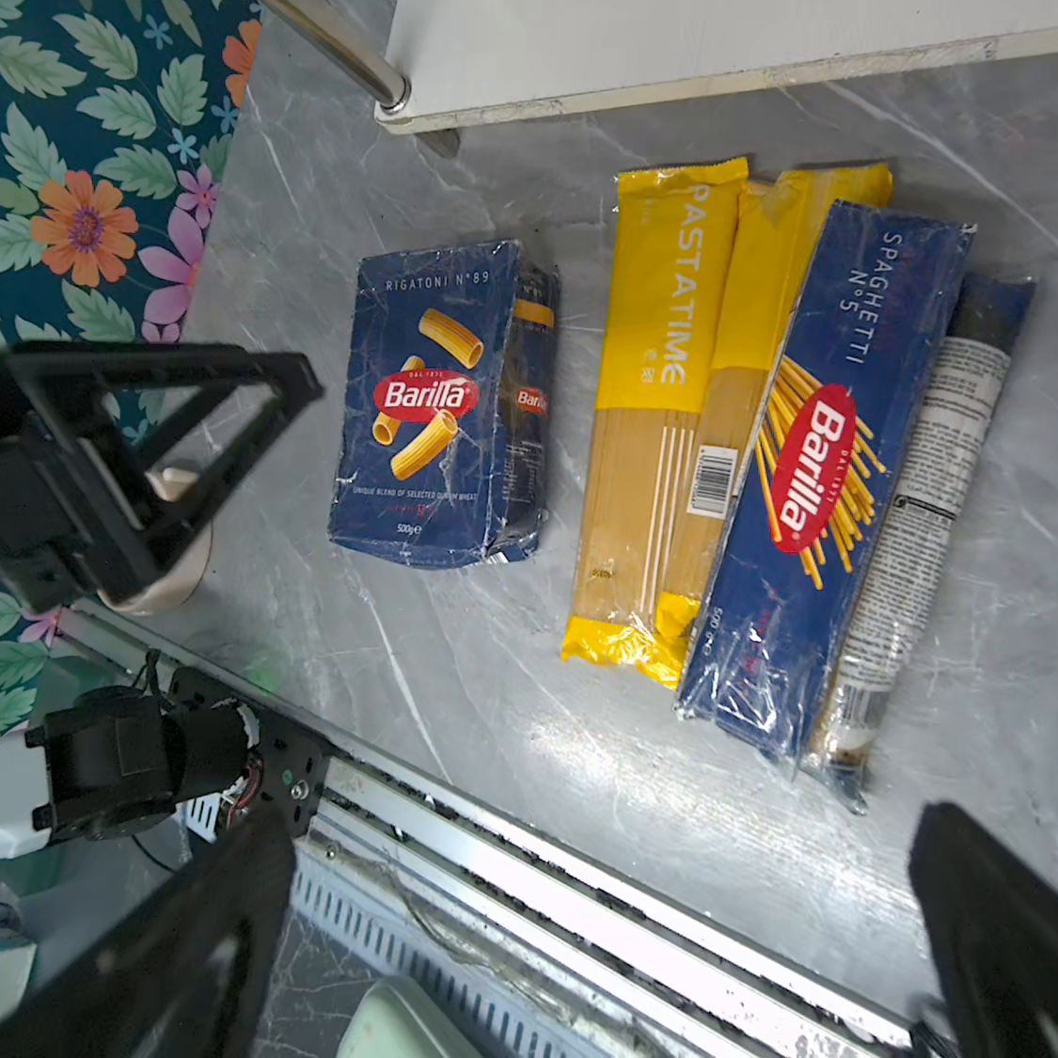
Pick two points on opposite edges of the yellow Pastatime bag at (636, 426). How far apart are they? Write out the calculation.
Real size ≈ 31.5 cm
Edges: (593, 662), (685, 167)
Apparent size = √((685 − 593)² + (662 − 167)²) = 503 px
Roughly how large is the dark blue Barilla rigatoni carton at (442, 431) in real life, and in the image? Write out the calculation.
Real size ≈ 20.7 cm
Edges: (431, 567), (457, 247)
Apparent size = √((457 − 431)² + (567 − 247)²) = 321 px
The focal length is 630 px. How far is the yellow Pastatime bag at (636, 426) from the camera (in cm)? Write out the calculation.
Depth = focal length × real size / apparent size = 630 × 31.5 / 503 = 39.5 cm
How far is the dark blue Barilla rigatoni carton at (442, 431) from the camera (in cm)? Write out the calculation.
Depth = focal length × real size / apparent size = 630 × 20.7 / 321 = 40.6 cm
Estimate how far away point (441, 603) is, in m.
0.48
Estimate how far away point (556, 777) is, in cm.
42.1
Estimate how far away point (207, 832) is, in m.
0.55
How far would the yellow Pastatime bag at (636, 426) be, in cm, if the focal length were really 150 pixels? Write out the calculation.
Depth = focal length × real size / apparent size = 150 × 31.5 / 503 = 9.4 cm
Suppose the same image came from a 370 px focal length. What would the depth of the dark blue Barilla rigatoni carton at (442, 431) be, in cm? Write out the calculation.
Depth = focal length × real size / apparent size = 370 × 20.7 / 321 = 23.9 cm
